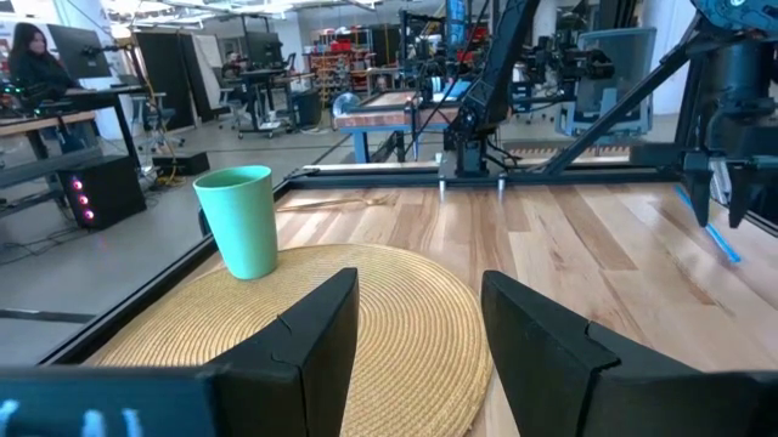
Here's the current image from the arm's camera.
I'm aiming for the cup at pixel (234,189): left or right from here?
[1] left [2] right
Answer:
[1]
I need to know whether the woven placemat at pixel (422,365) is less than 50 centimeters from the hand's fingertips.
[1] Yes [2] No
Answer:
[1]
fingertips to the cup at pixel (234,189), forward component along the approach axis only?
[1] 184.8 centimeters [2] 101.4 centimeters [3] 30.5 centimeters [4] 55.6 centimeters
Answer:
[3]
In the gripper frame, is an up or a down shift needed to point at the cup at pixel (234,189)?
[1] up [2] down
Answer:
[2]
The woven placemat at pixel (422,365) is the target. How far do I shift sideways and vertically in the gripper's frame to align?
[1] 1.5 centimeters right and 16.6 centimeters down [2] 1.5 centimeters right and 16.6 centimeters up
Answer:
[1]
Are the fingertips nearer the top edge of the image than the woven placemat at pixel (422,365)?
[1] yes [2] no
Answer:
[1]
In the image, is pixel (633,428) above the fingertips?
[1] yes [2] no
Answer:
[2]
